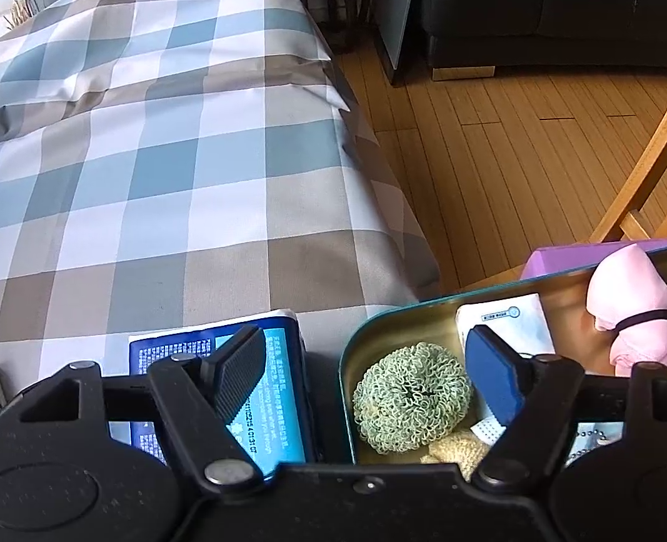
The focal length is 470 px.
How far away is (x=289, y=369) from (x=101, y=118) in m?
0.35

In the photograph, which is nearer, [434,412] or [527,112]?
[434,412]

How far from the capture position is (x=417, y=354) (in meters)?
0.22

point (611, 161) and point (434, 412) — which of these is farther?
point (611, 161)

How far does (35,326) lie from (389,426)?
0.927 feet

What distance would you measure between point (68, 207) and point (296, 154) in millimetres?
215

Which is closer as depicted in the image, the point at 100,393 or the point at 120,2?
the point at 100,393

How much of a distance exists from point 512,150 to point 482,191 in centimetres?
13.1

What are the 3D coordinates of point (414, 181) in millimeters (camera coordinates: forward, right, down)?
(849, 151, -166)

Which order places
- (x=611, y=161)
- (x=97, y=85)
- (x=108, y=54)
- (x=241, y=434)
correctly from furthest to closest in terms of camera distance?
(x=611, y=161) > (x=108, y=54) > (x=97, y=85) > (x=241, y=434)

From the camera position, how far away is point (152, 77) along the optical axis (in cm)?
44.8

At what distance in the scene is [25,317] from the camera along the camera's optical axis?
1.052 feet

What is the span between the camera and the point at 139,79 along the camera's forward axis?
0.45 meters

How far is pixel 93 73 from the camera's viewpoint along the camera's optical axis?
18.81 inches

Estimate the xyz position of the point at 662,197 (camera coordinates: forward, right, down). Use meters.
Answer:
(0.769, 0.666, -0.136)

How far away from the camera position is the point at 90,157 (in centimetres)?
40.3

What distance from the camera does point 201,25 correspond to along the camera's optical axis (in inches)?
20.22

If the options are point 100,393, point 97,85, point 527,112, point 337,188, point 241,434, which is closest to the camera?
point 100,393

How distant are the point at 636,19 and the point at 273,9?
0.83 m

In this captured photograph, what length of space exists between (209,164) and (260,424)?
24.5 cm

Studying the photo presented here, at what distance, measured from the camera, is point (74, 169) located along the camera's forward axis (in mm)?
398

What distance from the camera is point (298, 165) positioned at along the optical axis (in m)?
0.37

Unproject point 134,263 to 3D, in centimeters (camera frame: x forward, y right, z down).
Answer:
(33.5, -15.2, -0.3)
